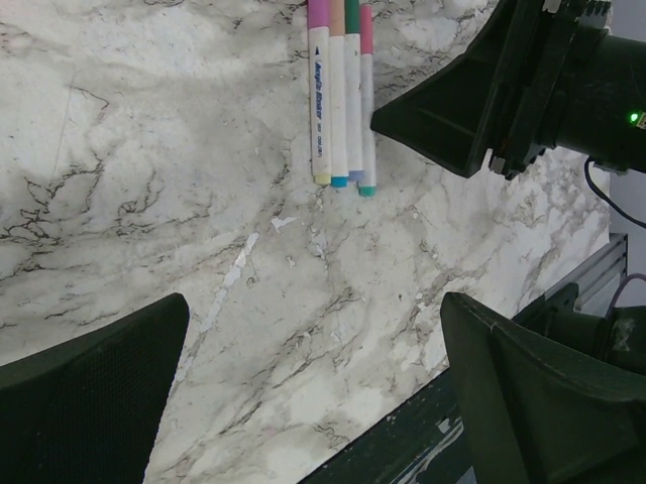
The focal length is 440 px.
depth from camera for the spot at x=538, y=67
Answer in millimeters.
203 millimetres.
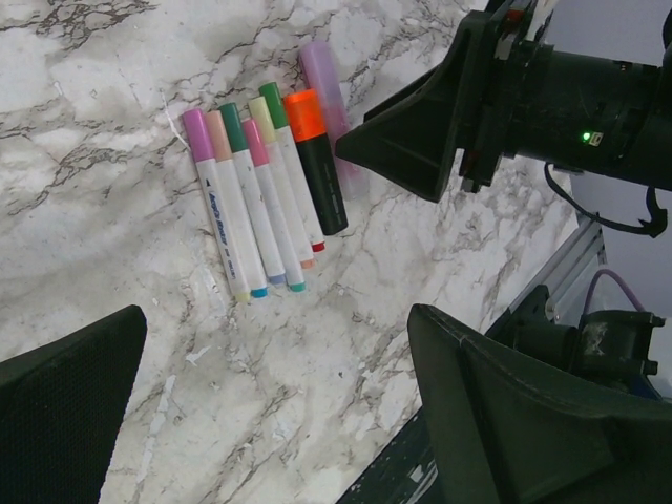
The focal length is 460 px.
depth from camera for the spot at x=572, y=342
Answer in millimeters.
509 millimetres.
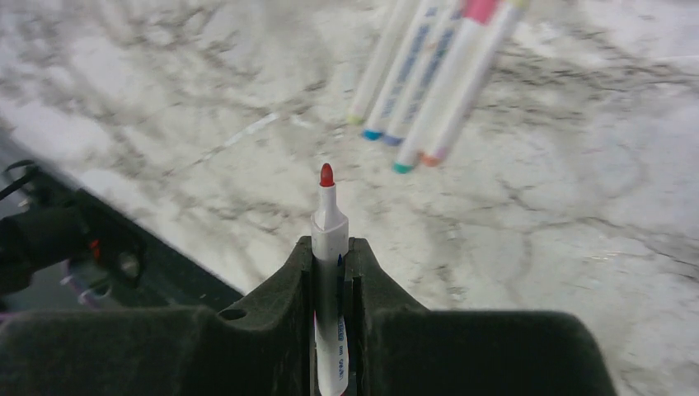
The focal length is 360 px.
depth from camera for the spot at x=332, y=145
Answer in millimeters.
249 millimetres.
